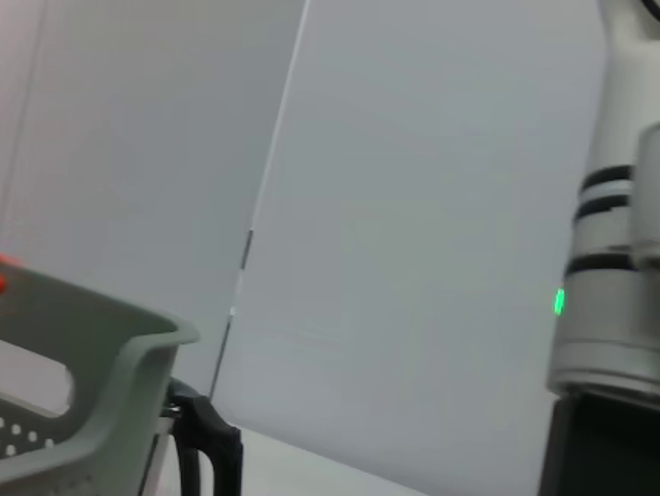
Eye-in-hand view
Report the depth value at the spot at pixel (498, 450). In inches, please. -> About 36.9 in
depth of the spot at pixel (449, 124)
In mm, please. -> About 965 mm
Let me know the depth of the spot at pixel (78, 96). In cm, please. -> About 69.4 cm
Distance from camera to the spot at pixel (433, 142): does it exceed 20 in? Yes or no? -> Yes
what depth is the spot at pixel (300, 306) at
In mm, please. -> About 1005 mm
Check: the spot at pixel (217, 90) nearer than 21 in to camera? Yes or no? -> No
